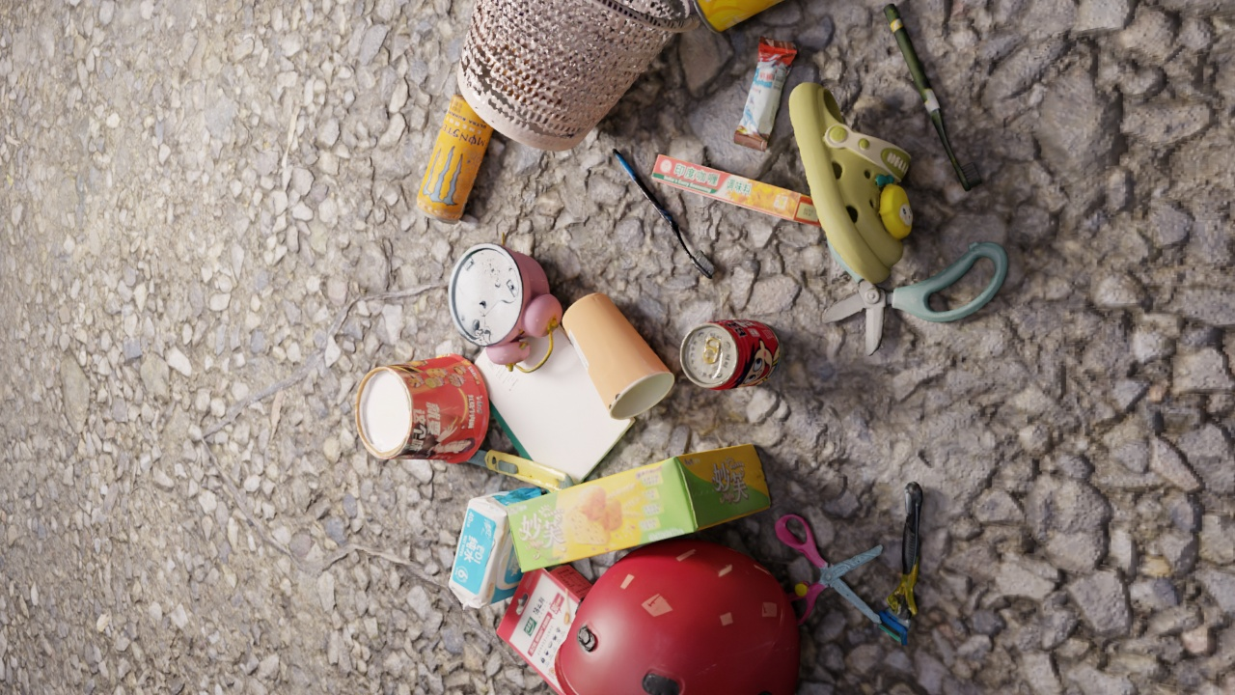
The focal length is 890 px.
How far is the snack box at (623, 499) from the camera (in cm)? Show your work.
Opposite edges: (511, 536), (764, 473)
Real size across the line of sight ≈ 25.6 cm
Apparent size = √((764 - 511)² + (536 - 473)²) = 261 px
Depth = focal length × real size / apparent size = 890 × 25.6 / 261 = 87.3 cm
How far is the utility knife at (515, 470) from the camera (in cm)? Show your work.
Opposite edges: (476, 452), (572, 485)
Real size across the line of sight ≈ 12.1 cm
Apparent size = √((572 - 476)² + (485 - 452)²) = 102 px
Depth = focal length × real size / apparent size = 890 × 12.1 / 102 = 105.6 cm
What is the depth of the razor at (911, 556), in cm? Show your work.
Opposite edges: (921, 487), (890, 636)
Real size across the line of sight ≈ 13.6 cm
Apparent size = √((921 - 890)² + (636 - 487)²) = 152 px
Depth = focal length × real size / apparent size = 890 × 13.6 / 152 = 79.6 cm
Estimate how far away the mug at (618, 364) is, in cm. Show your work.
Opposite edges: (570, 305), (651, 407)
Real size across the line of sight ≈ 13.8 cm
Apparent size = √((651 - 570)² + (407 - 305)²) = 130 px
Depth = focal length × real size / apparent size = 890 × 13.8 / 130 = 94.5 cm
